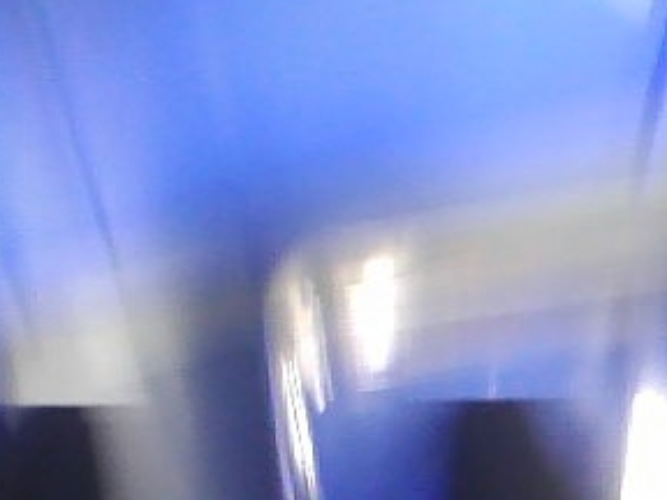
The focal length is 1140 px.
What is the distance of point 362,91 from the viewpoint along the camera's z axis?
356 millimetres

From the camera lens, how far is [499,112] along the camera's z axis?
1.254 ft

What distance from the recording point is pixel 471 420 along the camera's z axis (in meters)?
0.106

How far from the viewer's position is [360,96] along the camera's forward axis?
35.8 centimetres

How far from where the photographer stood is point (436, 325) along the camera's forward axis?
368 millimetres

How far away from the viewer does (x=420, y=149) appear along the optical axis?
388mm

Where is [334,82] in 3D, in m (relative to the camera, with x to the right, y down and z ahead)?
(0.001, -0.052, 0.349)

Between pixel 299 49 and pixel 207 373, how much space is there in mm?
108

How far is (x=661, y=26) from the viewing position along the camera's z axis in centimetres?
36.8

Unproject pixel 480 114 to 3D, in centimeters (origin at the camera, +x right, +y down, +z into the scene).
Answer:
(4.9, -4.6, 38.1)

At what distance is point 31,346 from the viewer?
1.217 ft

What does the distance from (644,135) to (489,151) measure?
5.7 centimetres

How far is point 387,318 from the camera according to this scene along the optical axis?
0.369 m

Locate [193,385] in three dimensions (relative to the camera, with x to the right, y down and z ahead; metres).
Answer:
(-0.044, 0.043, 0.361)
